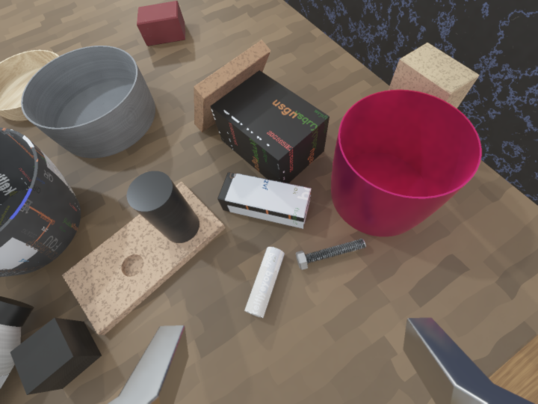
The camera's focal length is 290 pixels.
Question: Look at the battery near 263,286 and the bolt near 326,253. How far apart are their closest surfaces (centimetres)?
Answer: 0.9 cm

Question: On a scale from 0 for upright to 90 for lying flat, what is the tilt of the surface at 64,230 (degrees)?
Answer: 16 degrees

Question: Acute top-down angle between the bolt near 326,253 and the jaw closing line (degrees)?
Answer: 13 degrees

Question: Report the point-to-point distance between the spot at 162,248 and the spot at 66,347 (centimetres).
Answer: 8.6 cm

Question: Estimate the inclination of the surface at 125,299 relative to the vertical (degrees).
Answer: 90 degrees

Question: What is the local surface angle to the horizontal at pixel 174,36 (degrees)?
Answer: 90 degrees

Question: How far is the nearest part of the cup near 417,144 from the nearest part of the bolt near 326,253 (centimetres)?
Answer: 0.7 cm

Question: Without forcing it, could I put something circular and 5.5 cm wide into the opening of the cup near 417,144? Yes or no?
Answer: yes

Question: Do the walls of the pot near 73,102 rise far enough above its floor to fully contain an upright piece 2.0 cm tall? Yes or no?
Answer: yes

